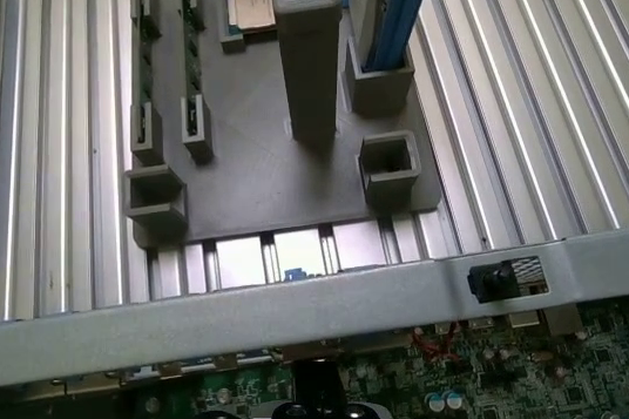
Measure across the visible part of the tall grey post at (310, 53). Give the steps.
Physical span ~ 2.7 cm
Endpoints: (282, 57), (336, 51)
Apparent span = sqrt((336 - 282)**2 + (57 - 51)**2) = 54 px
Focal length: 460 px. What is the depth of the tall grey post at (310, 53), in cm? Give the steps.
Depth = focal length * physical span / apparent span = 460 * 2.7 / 54 = 23.0 cm
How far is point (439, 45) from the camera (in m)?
0.349
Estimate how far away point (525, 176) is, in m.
0.307
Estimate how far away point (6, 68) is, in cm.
37.6
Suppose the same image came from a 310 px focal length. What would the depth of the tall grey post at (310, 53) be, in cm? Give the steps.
Depth = focal length * physical span / apparent span = 310 * 2.7 / 54 = 15.5 cm
